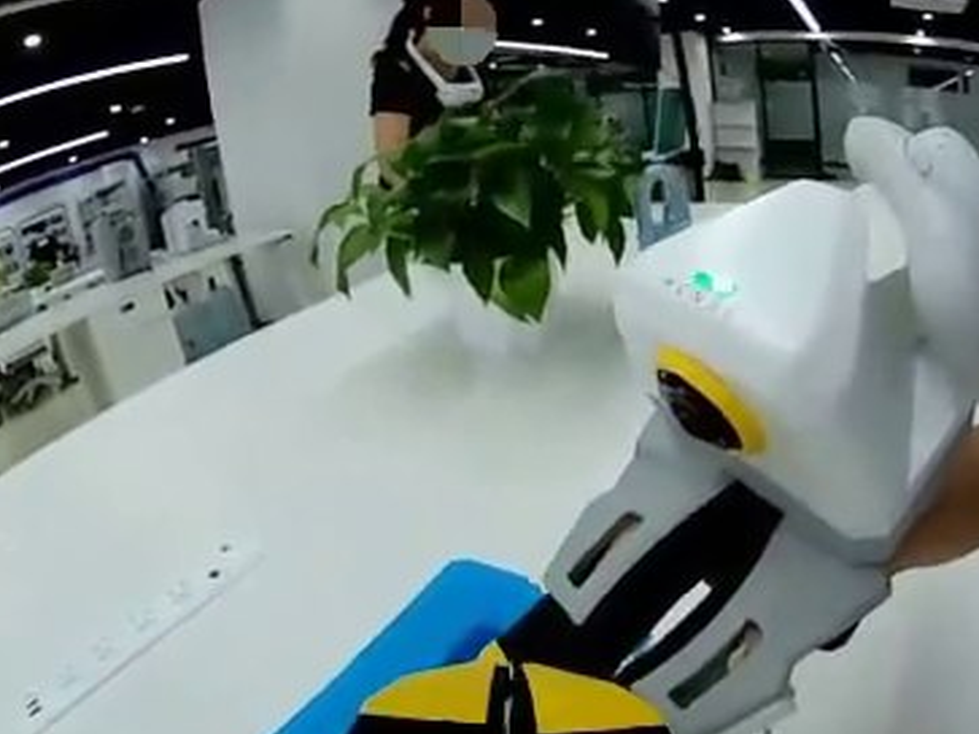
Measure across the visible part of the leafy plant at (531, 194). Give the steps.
Real size ≈ 32.8 cm
Opposite edges: (393, 274), (622, 143)
Apparent size = sqrt((622 - 393)^2 + (274 - 143)^2) = 264 px
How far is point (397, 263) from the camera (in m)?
0.691
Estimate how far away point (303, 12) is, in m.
2.446
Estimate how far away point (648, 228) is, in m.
0.698
